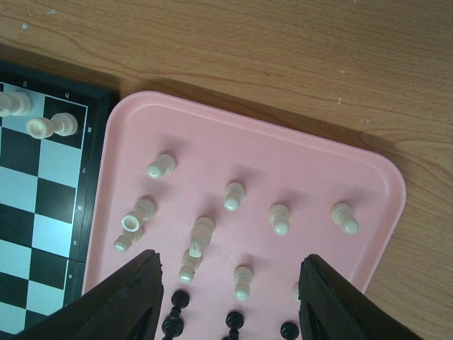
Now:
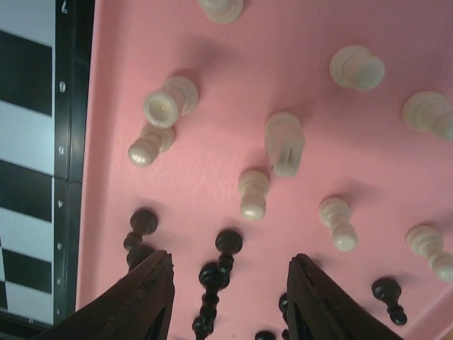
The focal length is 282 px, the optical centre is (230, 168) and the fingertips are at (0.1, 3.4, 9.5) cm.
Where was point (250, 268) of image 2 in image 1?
[197, 319]
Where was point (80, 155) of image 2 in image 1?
[86, 246]
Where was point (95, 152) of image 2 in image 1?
[95, 244]
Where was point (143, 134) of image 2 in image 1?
[123, 233]
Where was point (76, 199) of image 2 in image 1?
[81, 273]
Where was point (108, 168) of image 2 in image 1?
[102, 252]
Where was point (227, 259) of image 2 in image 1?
[176, 310]
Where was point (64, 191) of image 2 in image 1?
[74, 268]
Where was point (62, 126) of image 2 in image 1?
[77, 229]
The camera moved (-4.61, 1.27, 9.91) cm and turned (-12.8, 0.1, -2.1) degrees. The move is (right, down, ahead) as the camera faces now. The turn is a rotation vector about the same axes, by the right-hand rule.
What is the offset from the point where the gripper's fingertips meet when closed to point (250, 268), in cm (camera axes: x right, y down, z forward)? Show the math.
In image 1: (197, 319)
Lens distortion: small
With the camera's turn undone = (197, 319) rotated by (12.8, -0.1, 2.1) degrees = (195, 244)
Parallax in x = 195 - 250 = -55 px
Pixels from centre = 195 - 230 = -35 px
Depth = (focal length * move right - pixels from centre * move ahead) / parallax = (282 * (-4.61) - (-35) * 9.91) / (-55) = (-1300.02 - (-346.85)) / (-55) = -953.17 / (-55) = 17.3 cm
Right of the camera = (x - centre x) * depth / focal length = (250 - 230) * 17.3 / 282 = 1.2 cm
Down from the camera = (y - centre y) * depth / focal length = (268 - 168) * 17.3 / 282 = 6.1 cm
Offset = (right, down, depth) - fingertips = (1.2, 6.1, 17.3) - (0.1, 3.4, 9.5) = (1.1, 2.7, 7.8) cm
Would the fingertips close on that exact spot? no
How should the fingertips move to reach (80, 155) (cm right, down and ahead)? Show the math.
In image 1: (86, 246)
Lens distortion: small
With the camera's turn undone = (86, 246) rotated by (12.8, -0.1, 2.1) degrees = (89, 176)
Parallax in y = 176 - 155 = 21 px
Pixels from centre = 176 - 168 = 8 px
Depth = (focal length * move down - pixels from centre * move ahead) / parallax = (282 * 1.27 - 8 * 9.91) / 21 = (358.14 - 79.28) / 21 = 278.86 / 21 = 13.3 cm
Right of the camera = (x - centre x) * depth / focal length = (80 - 230) * 13.3 / 282 = -7.1 cm
Down from the camera = (y - centre y) * depth / focal length = (155 - 168) * 13.3 / 282 = -0.6 cm
Offset = (right, down, depth) - fingertips = (-7.1, -0.6, 13.3) - (0.1, 3.4, 9.5) = (-7.2, -4.0, 3.8) cm
Would the fingertips close on that exact spot? no
